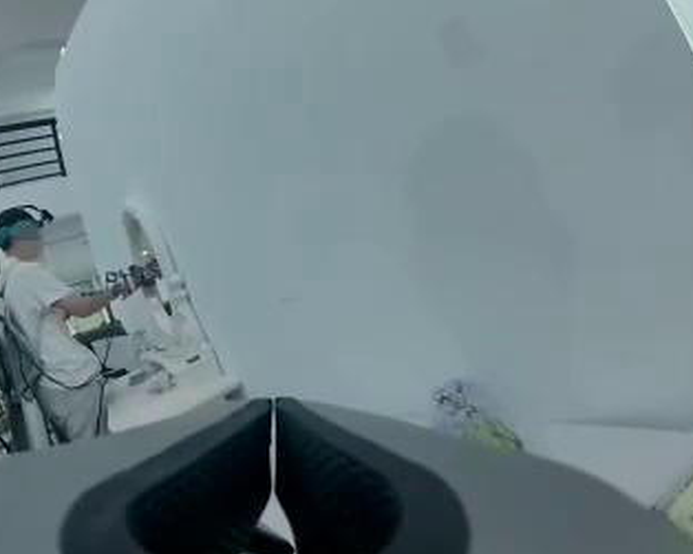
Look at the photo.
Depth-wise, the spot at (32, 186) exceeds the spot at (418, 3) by 2187 millimeters.
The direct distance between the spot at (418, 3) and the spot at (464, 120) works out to 181 millimeters.
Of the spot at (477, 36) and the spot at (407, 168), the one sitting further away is the spot at (407, 168).
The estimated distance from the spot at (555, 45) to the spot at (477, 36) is 98 millimeters.
